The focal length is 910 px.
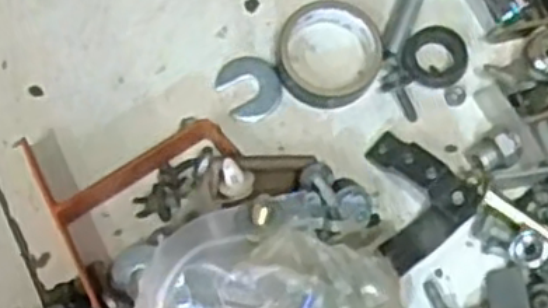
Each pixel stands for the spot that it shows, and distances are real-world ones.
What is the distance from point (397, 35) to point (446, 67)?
0.101 feet

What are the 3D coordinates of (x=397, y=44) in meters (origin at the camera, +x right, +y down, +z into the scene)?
(0.065, -0.058, 0.490)

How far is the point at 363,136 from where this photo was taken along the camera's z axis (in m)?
0.475

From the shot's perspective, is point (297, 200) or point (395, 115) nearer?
point (297, 200)

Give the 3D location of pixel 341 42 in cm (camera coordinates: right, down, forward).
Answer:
(3.5, -5.9, 49.0)

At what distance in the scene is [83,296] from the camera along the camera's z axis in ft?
1.415

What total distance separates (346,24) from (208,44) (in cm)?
7.5

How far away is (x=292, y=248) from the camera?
404mm

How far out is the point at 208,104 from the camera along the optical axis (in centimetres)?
47.5

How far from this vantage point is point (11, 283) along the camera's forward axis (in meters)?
0.443

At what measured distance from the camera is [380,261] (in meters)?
0.422

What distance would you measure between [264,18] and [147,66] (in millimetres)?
68

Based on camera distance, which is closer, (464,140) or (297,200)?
(297,200)

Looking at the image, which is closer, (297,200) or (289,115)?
(297,200)

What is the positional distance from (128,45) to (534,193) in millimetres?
222

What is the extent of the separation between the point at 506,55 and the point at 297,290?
184 millimetres

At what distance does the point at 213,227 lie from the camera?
16.80 inches

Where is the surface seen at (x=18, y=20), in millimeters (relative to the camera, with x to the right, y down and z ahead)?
(-137, -72, 484)

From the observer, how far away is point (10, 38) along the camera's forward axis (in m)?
0.482

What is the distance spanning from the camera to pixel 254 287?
0.391 m

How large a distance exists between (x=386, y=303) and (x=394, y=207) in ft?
0.207
